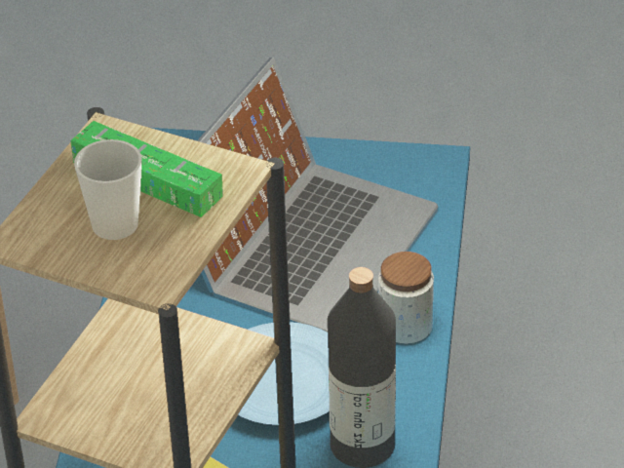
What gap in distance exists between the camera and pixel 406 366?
299.1cm

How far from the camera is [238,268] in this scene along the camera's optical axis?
3130 mm

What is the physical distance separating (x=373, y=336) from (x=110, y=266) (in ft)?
1.64

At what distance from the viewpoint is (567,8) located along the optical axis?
509.4 cm

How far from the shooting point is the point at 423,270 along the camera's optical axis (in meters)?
2.96

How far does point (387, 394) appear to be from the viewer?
2778 millimetres

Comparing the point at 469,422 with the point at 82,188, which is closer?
the point at 82,188

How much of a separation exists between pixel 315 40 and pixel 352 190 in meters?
1.81

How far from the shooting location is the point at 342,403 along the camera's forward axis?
2.78 meters

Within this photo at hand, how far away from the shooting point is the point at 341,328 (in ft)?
8.86

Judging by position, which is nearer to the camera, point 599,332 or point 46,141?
point 599,332

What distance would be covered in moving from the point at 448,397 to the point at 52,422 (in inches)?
68.33

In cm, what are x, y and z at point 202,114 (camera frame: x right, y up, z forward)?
(-24.8, 27.0, 482.6)

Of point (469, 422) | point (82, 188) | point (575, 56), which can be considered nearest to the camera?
point (82, 188)

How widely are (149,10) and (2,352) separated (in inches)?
109.56

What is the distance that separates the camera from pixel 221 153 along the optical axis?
8.010ft

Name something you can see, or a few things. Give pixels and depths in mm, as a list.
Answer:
- laptop [317, 213]: 3217 mm
- bottle [362, 374]: 2733 mm

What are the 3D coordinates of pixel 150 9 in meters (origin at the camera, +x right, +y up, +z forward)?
(-0.387, 0.539, 5.128)
